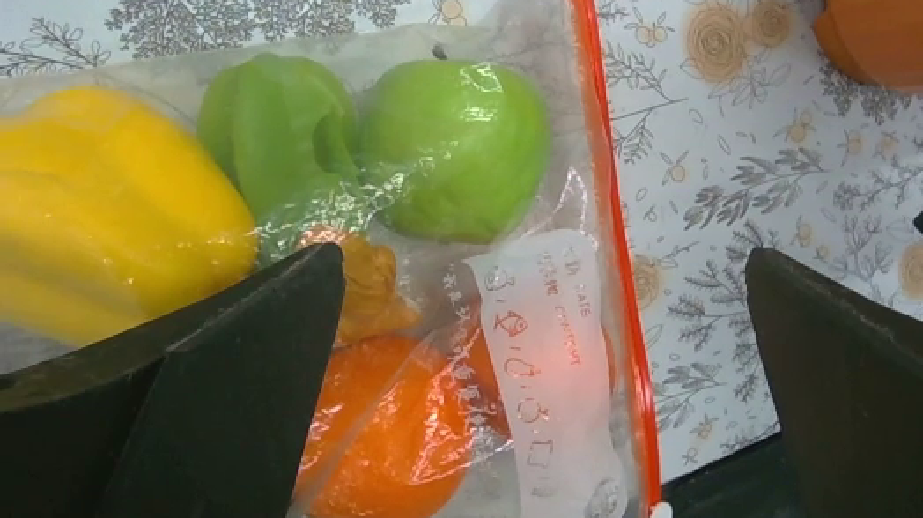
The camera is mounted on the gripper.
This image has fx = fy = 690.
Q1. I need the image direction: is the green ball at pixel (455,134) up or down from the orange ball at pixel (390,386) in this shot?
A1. up

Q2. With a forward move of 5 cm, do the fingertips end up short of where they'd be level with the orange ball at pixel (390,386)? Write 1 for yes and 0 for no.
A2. 0

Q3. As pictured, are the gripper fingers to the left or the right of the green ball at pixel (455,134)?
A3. right

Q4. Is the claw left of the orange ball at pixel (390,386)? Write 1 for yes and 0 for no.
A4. 0

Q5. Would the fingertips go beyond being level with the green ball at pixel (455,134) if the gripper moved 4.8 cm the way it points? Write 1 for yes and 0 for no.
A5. 0

